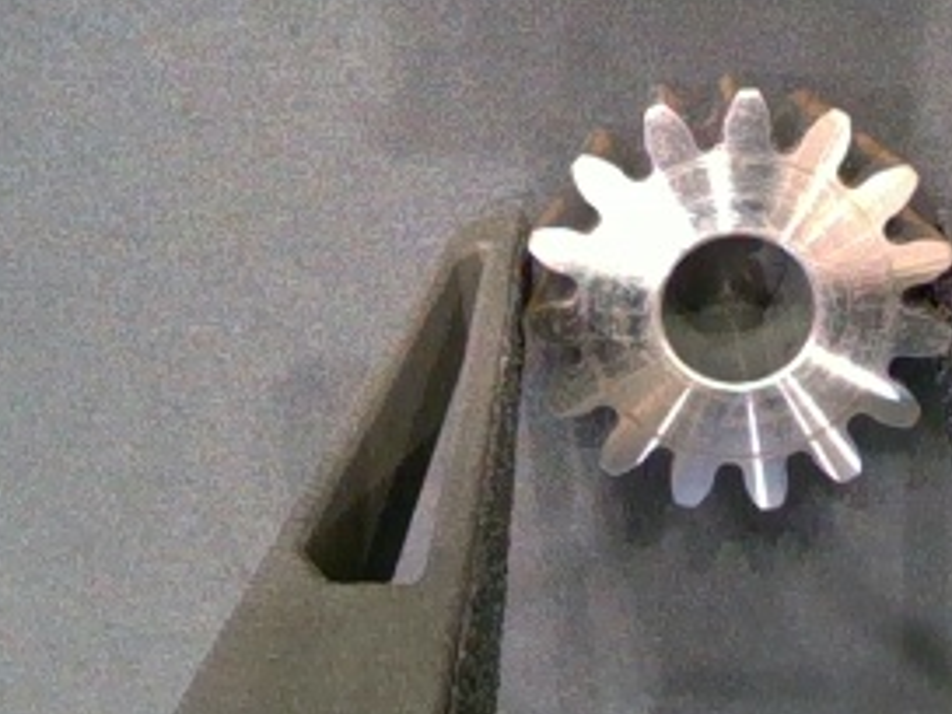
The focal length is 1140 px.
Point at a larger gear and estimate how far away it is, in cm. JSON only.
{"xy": [743, 323], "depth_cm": 12.2}
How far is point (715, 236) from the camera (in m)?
0.12
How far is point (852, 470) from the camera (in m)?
0.12
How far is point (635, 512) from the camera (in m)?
0.15
